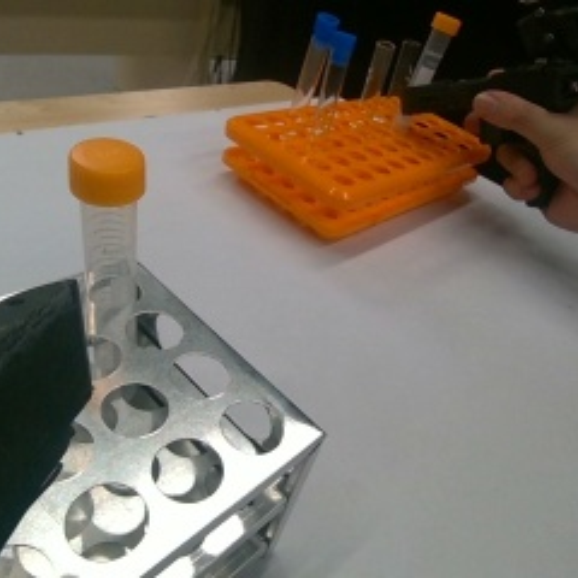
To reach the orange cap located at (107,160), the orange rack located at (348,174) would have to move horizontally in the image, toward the left.
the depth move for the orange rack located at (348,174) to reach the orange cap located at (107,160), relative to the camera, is closer
